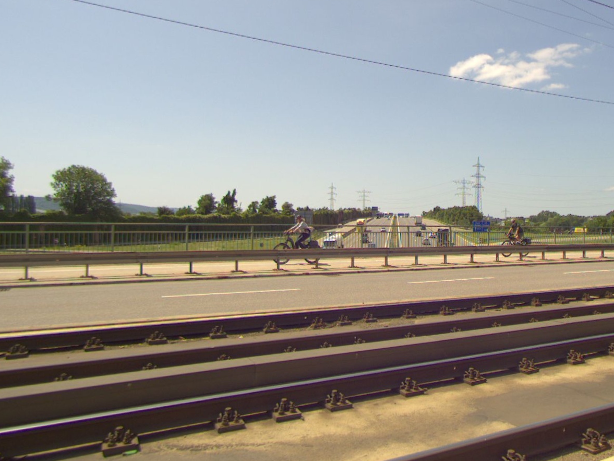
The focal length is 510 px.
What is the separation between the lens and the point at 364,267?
16979 millimetres

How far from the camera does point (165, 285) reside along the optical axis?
12995 millimetres

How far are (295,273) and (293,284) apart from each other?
290 cm

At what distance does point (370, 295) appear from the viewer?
10379mm

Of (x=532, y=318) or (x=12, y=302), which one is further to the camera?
(x=12, y=302)

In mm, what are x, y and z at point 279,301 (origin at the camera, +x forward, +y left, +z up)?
(9910, 478, -1285)

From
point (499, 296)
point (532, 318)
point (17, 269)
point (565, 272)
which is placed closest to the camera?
point (532, 318)

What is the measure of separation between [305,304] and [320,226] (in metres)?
10.2

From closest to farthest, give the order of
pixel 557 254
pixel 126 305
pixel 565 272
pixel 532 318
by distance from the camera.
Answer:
pixel 532 318, pixel 126 305, pixel 565 272, pixel 557 254

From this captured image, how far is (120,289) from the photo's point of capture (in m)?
12.2

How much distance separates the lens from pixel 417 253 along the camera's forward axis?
69.5ft

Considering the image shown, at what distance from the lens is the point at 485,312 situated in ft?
22.4

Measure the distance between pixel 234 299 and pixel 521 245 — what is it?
14627mm

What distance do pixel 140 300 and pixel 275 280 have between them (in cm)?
414

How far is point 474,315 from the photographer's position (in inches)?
312

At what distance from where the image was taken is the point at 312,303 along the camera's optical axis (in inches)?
376

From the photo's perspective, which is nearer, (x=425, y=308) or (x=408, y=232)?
(x=425, y=308)

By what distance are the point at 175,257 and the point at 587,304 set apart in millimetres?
11214

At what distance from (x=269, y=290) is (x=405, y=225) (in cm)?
1235

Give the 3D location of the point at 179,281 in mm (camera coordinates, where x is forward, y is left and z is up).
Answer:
(13593, 3146, -1228)

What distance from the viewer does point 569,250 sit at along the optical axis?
77.6 ft

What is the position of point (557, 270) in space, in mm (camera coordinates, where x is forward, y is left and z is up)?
(14994, -7747, -1203)

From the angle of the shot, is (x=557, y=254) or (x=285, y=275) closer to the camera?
(x=285, y=275)
